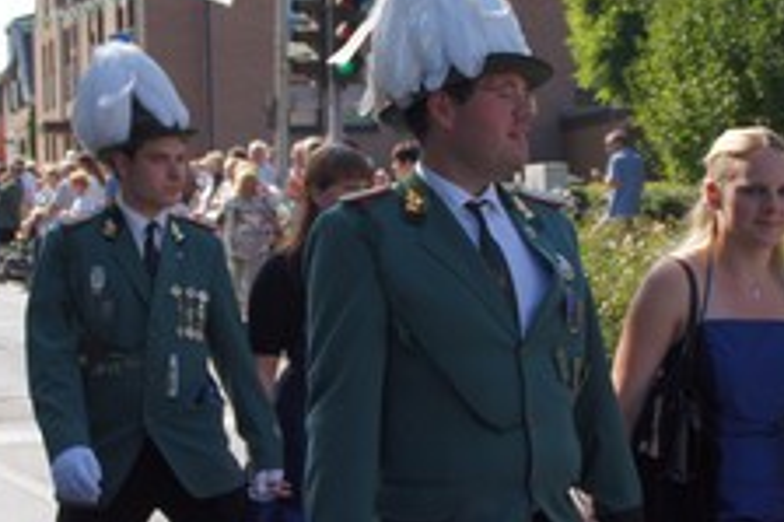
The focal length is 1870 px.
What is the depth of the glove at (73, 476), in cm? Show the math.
Edge pixels: (77, 445), (77, 505)
Real span: about 16.3 cm
Apparent span = 505 - 445 = 60 px
Distance = focal length * real span / apparent span = 1870 * 16.3 / 60 = 508.0 cm
